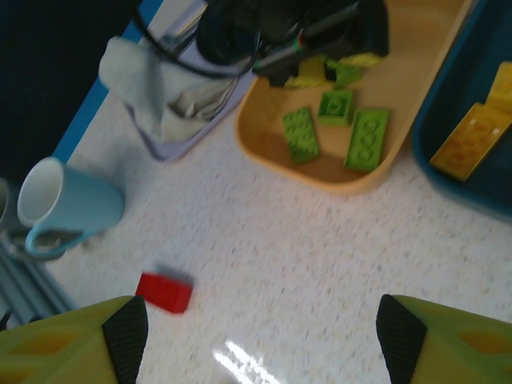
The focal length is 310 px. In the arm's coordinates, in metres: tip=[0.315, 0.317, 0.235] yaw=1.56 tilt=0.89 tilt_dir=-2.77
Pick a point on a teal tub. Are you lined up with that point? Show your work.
Teal tub: at (488, 47)
Going straight down, the gripper lands at: (362, 308)
Offset right in the image ≈ 0.143 m
Offset up in the image ≈ 0.231 m
Image right, in the arm's axes = (cos(yaw), sin(yaw)) = (cos(1.56), sin(1.56)) = (0.011, 1.000)
Image up, in the arm's axes = (-sin(yaw), cos(yaw)) = (-1.000, 0.011)
Move = offset right × image right + offset up × image up = 0.143 × (0.011, 1.000) + 0.231 × (-1.000, 0.011) = (-0.229, 0.146) m
Target = tip + move = (0.315, 0.317) + (-0.229, 0.146) = (0.086, 0.463) m
Distance to move = √((-0.229)² + 0.146²) = 0.272 m
Lined up (within 0.02 m)? 0.272 ≥ 0.02, so no
